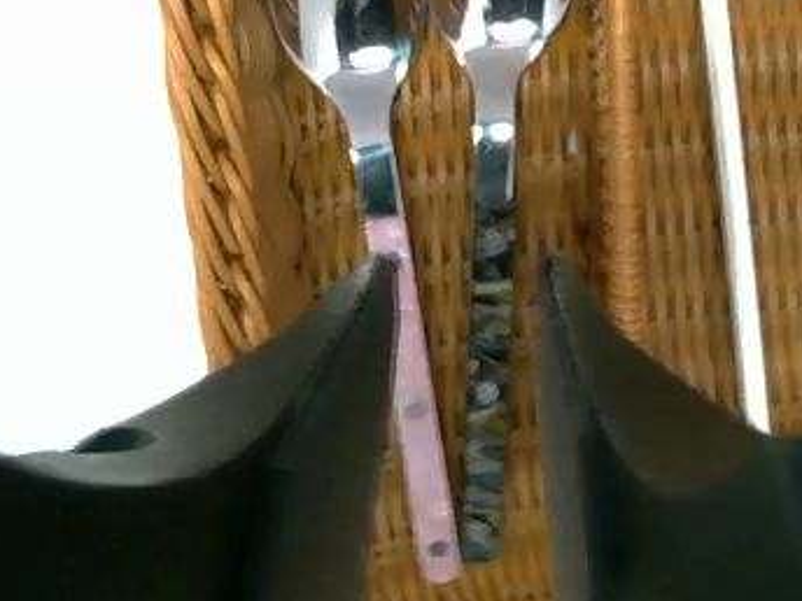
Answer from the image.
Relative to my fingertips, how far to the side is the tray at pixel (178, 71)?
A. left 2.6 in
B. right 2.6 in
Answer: A
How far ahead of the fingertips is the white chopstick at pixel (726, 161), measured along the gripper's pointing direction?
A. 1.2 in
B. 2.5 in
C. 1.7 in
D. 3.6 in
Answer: D
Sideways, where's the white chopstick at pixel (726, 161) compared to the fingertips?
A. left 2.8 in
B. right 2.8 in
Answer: B
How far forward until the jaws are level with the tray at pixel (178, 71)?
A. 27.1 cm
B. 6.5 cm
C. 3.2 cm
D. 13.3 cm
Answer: B
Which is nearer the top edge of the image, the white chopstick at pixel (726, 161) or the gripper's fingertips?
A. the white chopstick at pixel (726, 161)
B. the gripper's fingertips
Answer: A
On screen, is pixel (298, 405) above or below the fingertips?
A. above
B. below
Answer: B
